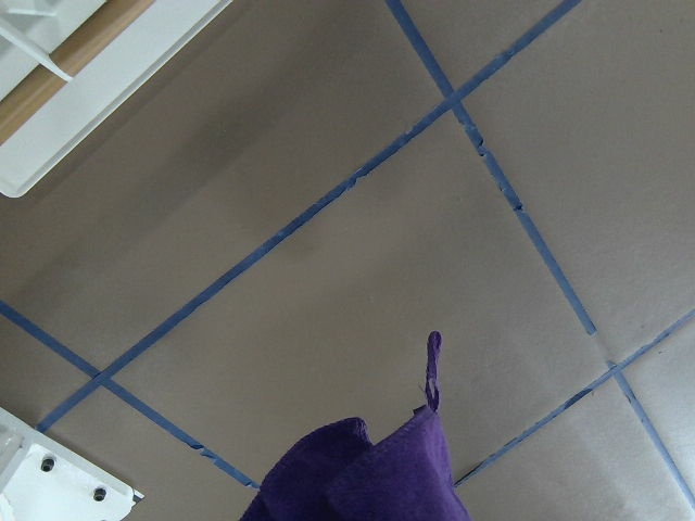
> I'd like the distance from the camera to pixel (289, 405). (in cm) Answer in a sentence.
The estimated depth of pixel (289, 405) from the camera is 51.9 cm.
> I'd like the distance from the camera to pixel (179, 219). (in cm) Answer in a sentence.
The estimated depth of pixel (179, 219) from the camera is 41.7 cm.
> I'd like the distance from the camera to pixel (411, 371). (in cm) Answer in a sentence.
The estimated depth of pixel (411, 371) from the camera is 53.7 cm.
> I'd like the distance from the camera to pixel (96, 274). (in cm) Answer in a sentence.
The estimated depth of pixel (96, 274) from the camera is 42.0 cm.
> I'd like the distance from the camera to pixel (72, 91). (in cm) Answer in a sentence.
The estimated depth of pixel (72, 91) from the camera is 36.2 cm.
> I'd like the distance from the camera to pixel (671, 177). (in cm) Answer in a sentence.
The estimated depth of pixel (671, 177) from the camera is 50.8 cm.
